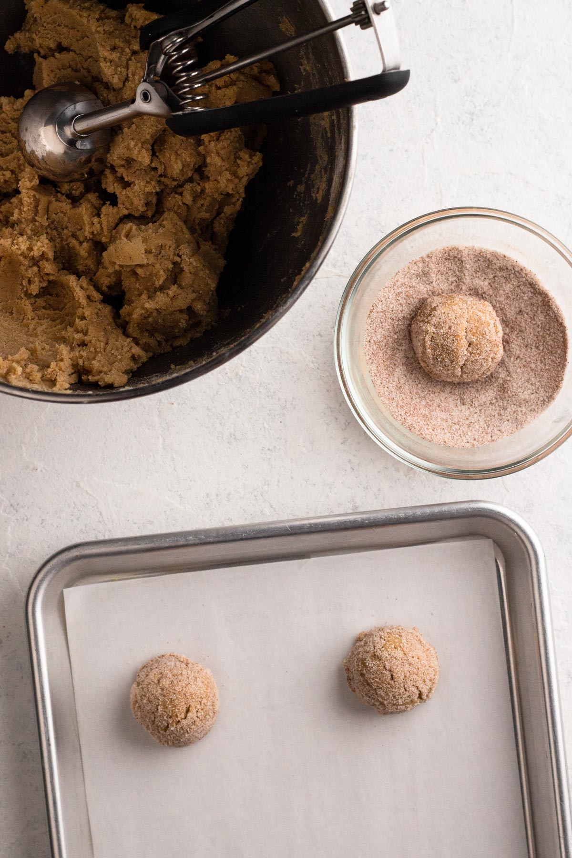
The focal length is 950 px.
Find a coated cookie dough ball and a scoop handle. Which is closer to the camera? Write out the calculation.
Coated cookie dough ball: pixel (392, 669), depth ≈ 46.0 cm
Scoop handle: pixel (289, 105), depth ≈ 35.4 cm
Depths: 35.4 < 46.0
Closer: scoop handle
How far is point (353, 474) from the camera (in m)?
0.486
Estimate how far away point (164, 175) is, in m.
0.419
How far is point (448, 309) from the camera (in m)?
0.450
